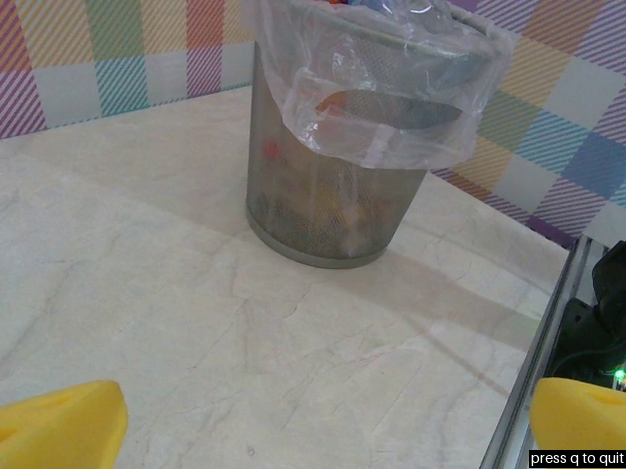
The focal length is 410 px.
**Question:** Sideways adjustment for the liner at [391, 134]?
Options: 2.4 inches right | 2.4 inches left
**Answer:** 2.4 inches right

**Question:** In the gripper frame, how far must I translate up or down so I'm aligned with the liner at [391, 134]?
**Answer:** 0.2 inches up

